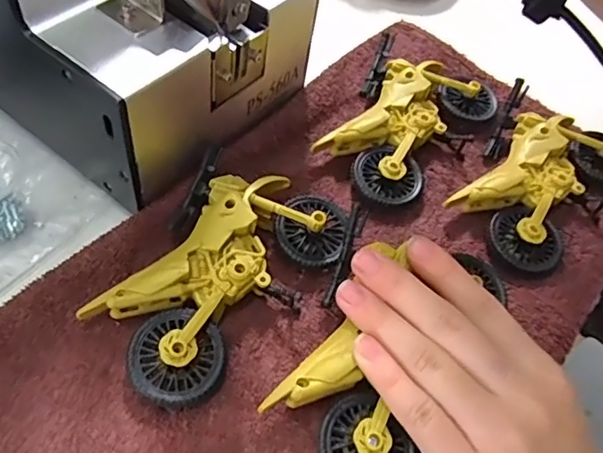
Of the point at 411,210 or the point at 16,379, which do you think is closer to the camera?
the point at 16,379

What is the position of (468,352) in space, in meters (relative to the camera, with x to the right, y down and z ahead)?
(0.064, 0.048, 0.203)

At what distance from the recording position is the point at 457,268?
230mm

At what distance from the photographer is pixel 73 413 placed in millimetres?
201

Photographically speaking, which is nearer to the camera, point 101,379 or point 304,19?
point 101,379

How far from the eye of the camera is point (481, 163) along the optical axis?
306mm

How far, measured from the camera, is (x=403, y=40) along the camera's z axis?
0.35 metres

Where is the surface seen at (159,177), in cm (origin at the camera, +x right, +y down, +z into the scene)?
(-7.1, -2.5, 26.4)

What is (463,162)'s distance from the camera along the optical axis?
307 mm

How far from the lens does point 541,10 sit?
0.25m

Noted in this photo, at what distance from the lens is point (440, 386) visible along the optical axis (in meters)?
0.20

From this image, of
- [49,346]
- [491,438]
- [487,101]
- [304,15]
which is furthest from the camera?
[487,101]

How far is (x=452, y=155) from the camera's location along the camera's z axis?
1.006ft

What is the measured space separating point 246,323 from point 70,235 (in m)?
0.09

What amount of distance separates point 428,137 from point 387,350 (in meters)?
0.14

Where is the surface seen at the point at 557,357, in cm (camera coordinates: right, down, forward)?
(11.6, 5.9, 24.1)

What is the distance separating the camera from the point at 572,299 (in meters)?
0.26

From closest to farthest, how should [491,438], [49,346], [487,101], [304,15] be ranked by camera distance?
[491,438], [49,346], [304,15], [487,101]

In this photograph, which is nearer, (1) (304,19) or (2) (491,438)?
(2) (491,438)

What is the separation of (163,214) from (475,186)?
6.19 inches

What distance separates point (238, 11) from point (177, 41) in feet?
0.11

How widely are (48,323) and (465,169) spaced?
22.7 cm

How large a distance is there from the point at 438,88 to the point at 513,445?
0.21m
